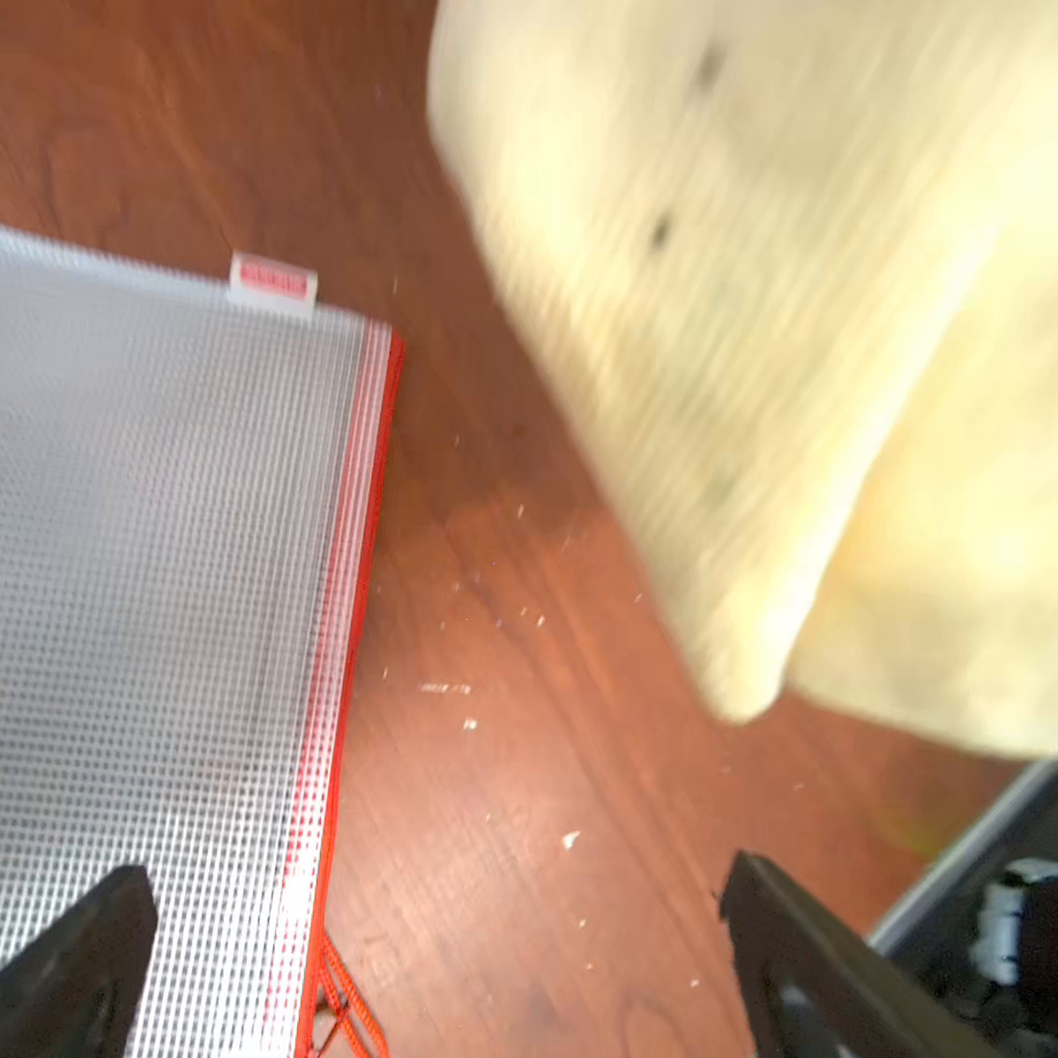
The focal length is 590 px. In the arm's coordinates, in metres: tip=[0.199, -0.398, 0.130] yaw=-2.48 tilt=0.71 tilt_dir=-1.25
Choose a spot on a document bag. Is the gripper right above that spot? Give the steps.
Document bag: at (52, 596)
Where the gripper would land: (359, 759)
Error right in the picture ≈ -0.098 m
Error up in the picture ≈ 0.050 m
Picture right, in the arm's axes = (cos(yaw), sin(yaw)) = (cos(-2.48), sin(-2.48)) = (-0.789, -0.614)
Picture up, in the arm's axes = (-sin(yaw), cos(yaw)) = (0.614, -0.789)
Move = error right · picture right + error up · picture up = -0.098 · (-0.789, -0.614) + 0.050 · (0.614, -0.789) = (0.108, 0.021) m
Goal = tip + move = (0.199, -0.398) + (0.108, 0.021) = (0.307, -0.377) m
Distance to move = √(0.108² + 0.021²) = 0.110 m
Lined up (within 0.02 m)? 0.110 ≥ 0.02, so no
